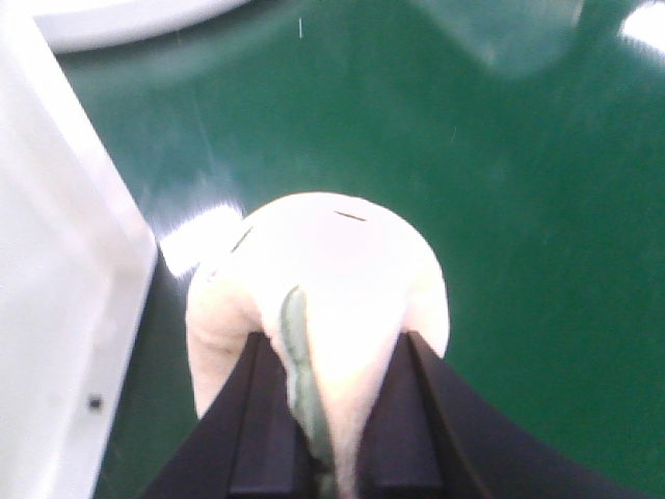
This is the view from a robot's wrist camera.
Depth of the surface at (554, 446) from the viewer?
Approximately 25.9 cm.
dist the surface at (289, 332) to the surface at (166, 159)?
Approximately 29.0 cm.
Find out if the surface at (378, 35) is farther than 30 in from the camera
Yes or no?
No.
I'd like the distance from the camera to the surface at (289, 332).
Approximately 9.8 cm.
